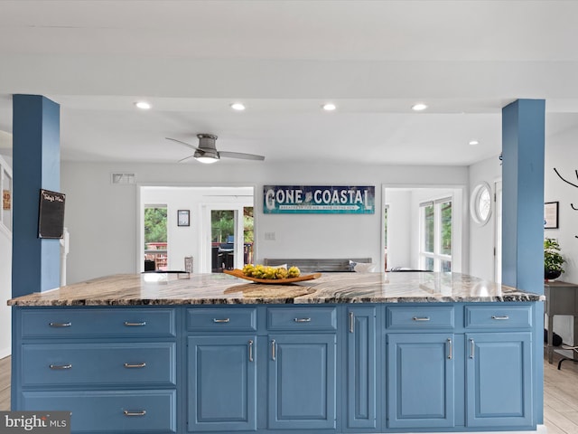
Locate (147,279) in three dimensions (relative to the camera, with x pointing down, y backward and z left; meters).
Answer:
(0.48, -2.91, 1.08)

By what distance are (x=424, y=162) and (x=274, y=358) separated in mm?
4613

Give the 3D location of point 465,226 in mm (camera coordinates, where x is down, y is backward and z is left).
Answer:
(156, -6262, -2906)

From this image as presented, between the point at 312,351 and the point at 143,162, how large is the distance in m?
4.67

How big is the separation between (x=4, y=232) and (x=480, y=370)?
14.6 ft

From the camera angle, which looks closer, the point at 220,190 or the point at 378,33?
the point at 378,33

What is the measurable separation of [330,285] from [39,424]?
6.12 ft

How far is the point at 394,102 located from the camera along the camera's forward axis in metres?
2.55

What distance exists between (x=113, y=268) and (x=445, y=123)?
5.15 meters

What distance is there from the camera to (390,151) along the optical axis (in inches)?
202

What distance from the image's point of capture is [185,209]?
8.42 metres

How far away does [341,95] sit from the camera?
2480 millimetres

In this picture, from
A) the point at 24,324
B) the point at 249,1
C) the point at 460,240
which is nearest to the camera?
the point at 249,1

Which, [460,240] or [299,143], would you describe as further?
[460,240]

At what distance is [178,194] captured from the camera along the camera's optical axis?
8352 mm

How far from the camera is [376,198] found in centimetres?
623

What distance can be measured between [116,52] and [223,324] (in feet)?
5.88

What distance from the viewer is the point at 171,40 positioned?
2.21 m

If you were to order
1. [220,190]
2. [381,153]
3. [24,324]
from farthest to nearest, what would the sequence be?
[220,190], [381,153], [24,324]

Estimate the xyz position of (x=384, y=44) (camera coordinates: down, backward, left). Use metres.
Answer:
(-1.02, -2.25, -0.56)

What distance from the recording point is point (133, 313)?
2.18m

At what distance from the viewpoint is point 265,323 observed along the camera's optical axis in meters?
2.22

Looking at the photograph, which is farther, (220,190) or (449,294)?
(220,190)
